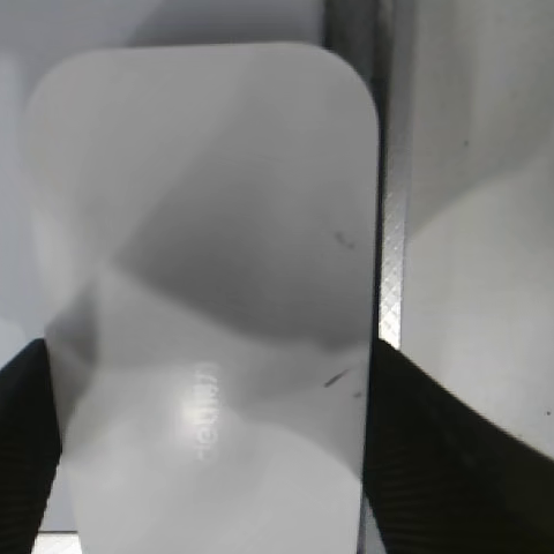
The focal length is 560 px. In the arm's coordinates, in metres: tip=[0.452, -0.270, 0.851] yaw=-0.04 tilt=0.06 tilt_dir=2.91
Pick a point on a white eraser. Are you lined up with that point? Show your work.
White eraser: pixel (204, 290)
Spot straight below the gripper: (207, 374)
Error right in the picture ≈ 0.000 m
Error up in the picture ≈ 0.025 m
Picture right, in the arm's axes = (cos(yaw), sin(yaw)) = (cos(-0.04), sin(-0.04)) = (0.999, -0.040)
Picture up, in the arm's axes = (-sin(yaw), cos(yaw)) = (0.040, 0.999)
Move = error right × picture right + error up × picture up = 0.000 × (0.999, -0.040) + 0.025 × (0.040, 0.999) = (0.001, 0.025) m
New position = tip + move = (0.452, -0.270) + (0.001, 0.025) = (0.453, -0.245) m
Distance to move = √(0.001² + 0.025²) = 0.025 m
Lined up (within 0.02 m)? 0.025 ≥ 0.02, so no
